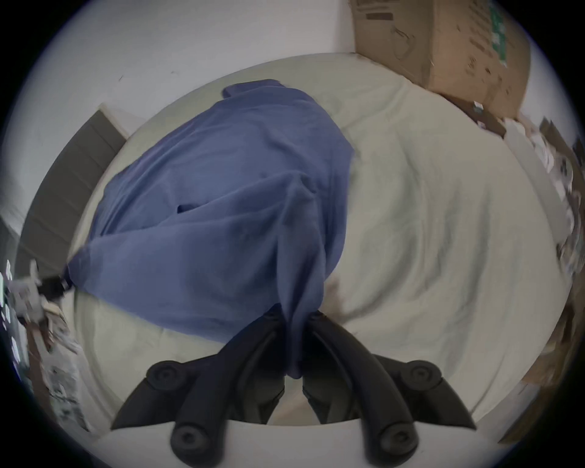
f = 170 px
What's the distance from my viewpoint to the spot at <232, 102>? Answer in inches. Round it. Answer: Around 10 inches
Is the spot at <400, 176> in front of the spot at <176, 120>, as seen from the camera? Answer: Yes
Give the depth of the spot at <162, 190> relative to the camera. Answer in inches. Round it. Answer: Around 8 inches
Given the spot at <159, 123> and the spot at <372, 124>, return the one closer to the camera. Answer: The spot at <372, 124>
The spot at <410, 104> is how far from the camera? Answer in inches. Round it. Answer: Around 8 inches
